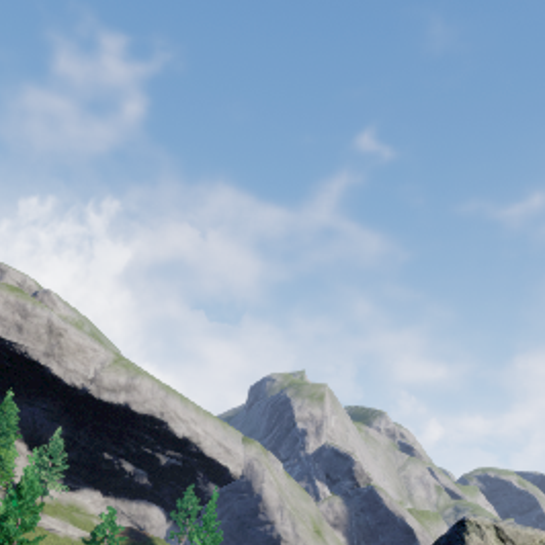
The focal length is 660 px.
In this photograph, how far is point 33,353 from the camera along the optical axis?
72630 mm

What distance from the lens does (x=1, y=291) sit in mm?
74282

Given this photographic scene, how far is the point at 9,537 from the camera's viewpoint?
44.1m

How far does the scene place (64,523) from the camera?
234 feet

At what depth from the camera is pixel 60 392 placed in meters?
74.7

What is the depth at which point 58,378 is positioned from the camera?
7407 cm
